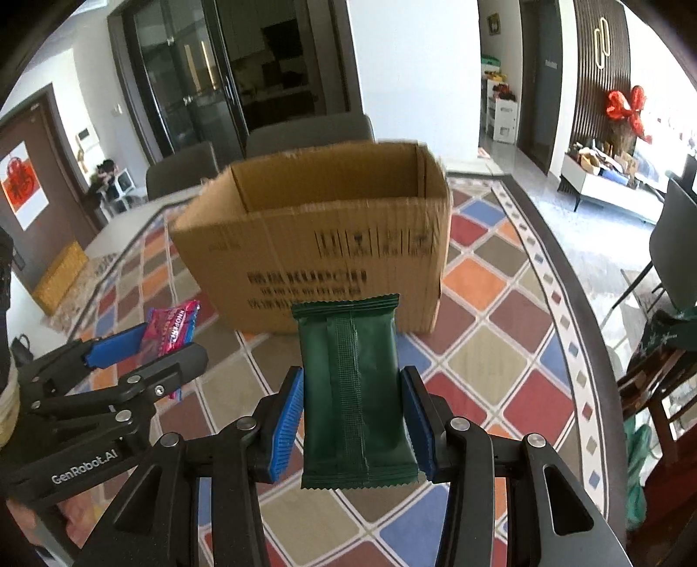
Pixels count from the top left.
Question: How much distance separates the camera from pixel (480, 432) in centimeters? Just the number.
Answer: 6.9

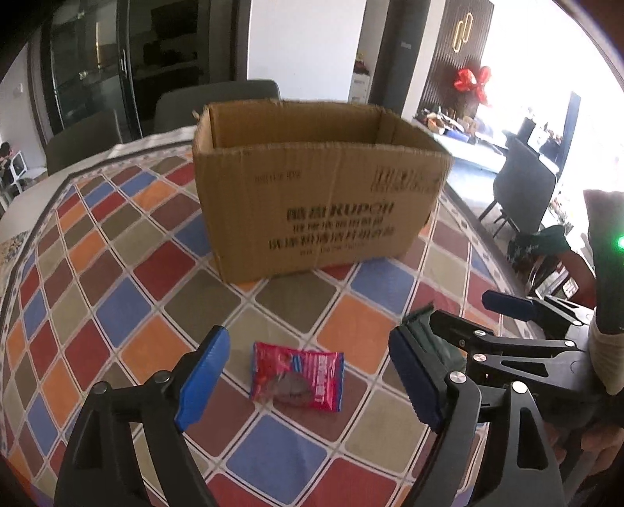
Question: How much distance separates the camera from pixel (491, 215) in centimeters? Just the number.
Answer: 171.7

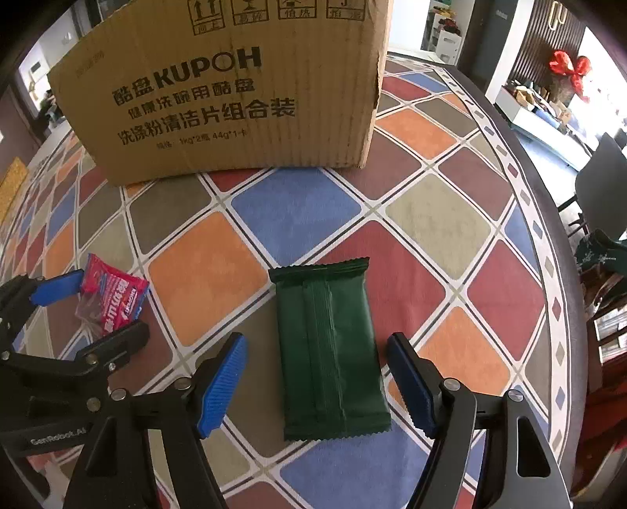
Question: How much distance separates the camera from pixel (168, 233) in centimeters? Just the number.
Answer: 14.7

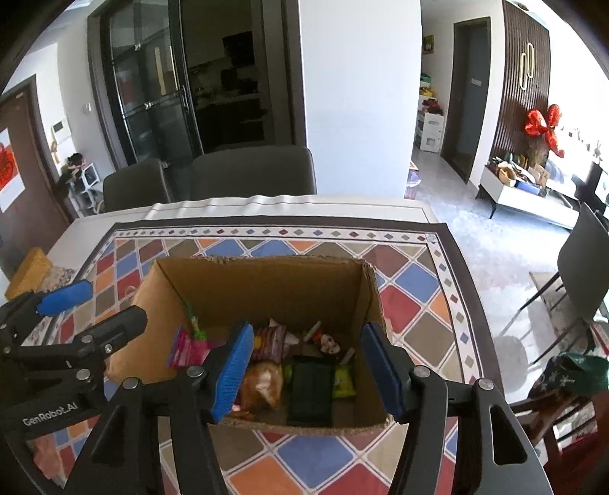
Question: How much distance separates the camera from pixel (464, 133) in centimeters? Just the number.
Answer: 213.0

